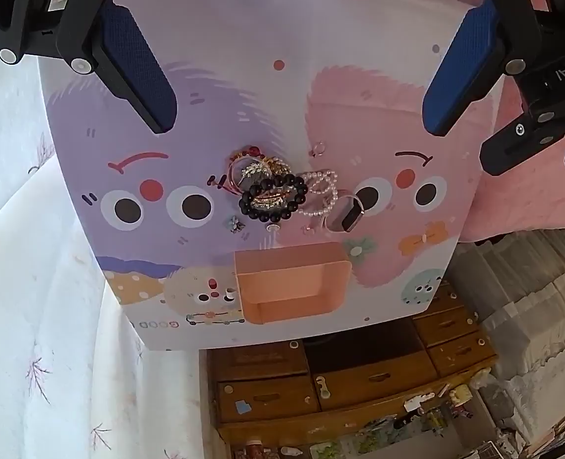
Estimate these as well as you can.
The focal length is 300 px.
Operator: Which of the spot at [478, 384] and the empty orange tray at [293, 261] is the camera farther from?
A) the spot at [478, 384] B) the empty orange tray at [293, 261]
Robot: A
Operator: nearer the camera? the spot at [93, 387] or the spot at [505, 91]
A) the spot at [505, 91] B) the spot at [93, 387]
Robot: B
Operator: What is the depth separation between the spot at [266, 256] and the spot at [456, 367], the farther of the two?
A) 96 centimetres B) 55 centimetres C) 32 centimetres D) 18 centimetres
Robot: B
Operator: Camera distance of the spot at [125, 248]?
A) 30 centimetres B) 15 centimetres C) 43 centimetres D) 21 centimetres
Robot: C
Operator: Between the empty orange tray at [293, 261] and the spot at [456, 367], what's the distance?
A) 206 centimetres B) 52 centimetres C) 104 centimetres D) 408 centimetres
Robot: C
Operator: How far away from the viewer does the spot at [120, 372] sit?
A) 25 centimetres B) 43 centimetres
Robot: B
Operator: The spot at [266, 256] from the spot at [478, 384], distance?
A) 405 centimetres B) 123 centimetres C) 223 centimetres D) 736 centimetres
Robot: B
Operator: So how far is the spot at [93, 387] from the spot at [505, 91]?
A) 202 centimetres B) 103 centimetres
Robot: B
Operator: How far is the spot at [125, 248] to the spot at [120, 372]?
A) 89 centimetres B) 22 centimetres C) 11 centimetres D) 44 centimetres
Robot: B
